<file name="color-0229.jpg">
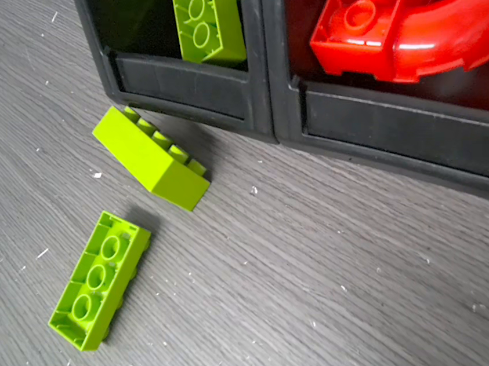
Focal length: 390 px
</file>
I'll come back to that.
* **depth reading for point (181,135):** 9.8 in
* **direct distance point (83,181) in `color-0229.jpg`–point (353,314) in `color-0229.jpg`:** 7.8 in
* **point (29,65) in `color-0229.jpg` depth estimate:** 14.7 in
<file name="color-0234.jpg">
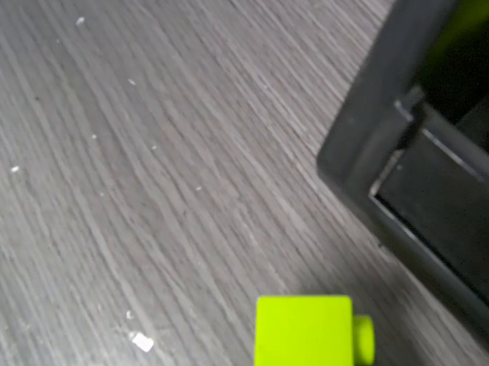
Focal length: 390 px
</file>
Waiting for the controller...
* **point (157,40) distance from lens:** 6.1 in
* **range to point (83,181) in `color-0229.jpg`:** 11.1 in
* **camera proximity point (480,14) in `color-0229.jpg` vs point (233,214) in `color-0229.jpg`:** Point (480,14) in `color-0229.jpg`
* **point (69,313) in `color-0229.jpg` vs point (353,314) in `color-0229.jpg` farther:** Point (69,313) in `color-0229.jpg`
